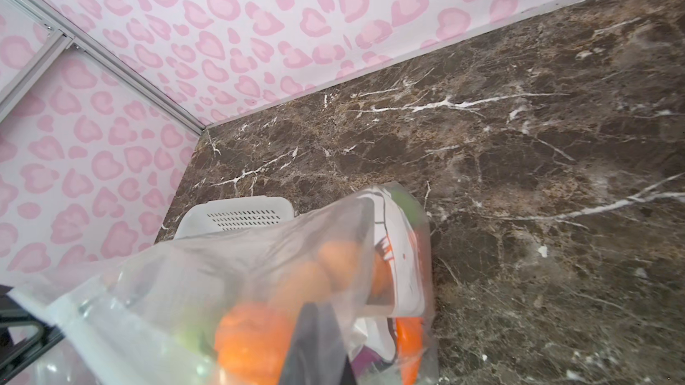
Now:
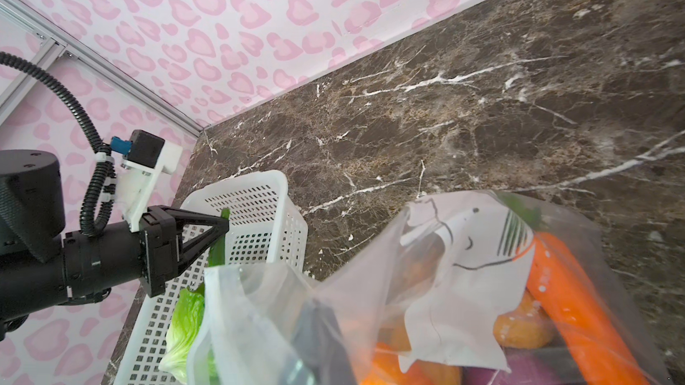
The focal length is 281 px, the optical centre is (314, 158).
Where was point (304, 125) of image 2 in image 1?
[310, 135]
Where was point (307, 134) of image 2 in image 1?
[313, 143]
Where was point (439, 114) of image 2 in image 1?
[445, 137]
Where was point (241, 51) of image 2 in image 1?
[250, 56]
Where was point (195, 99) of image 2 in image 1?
[199, 97]
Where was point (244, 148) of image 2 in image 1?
[248, 151]
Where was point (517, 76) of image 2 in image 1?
[521, 109]
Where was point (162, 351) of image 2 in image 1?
hidden
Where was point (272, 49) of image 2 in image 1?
[282, 57]
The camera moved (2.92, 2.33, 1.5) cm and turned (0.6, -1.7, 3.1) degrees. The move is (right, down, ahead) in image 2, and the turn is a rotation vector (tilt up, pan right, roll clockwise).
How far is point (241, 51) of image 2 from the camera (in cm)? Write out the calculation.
Same point in image 1: (250, 56)
Lens distortion: small, but non-square pixels can throw off triangulation
Estimated depth ≈ 66.3 cm
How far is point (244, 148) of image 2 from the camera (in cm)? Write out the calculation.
Same point in image 1: (248, 151)
Lens distortion: small
With the camera's turn undone = (248, 151) rotated by (-0.6, 1.7, -3.1) degrees = (257, 157)
Parallax in x = 257 − 244 = 13 px
Pixels from centre = 257 − 314 = -57 px
Depth = (focal length × move right − pixels from centre × move ahead) ÷ parallax = (281 × 2.92 − (-57) × 1.5) ÷ 13 = (820.52 − (-85.5)) ÷ 13 = 906.02 ÷ 13 = 69.7 cm
